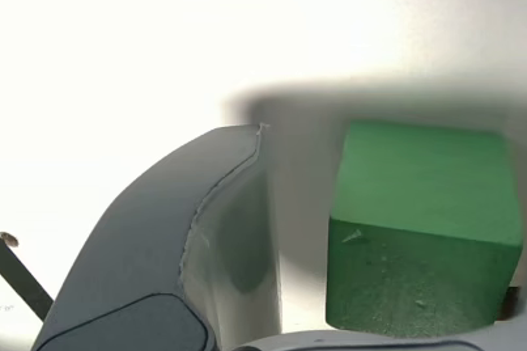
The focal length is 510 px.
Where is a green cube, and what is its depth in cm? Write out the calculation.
Location: (425, 232)
Opposite edges: (329, 224), (521, 241)
Apparent size = sqrt((521 - 329)^2 + (241 - 224)^2) = 193 px
True size: about 3.7 cm
Depth = focal length * true size / apparent size = 510 * 3.7 / 193 = 9.8 cm
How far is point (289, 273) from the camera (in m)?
0.187
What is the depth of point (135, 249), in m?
0.083
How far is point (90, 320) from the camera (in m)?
0.072
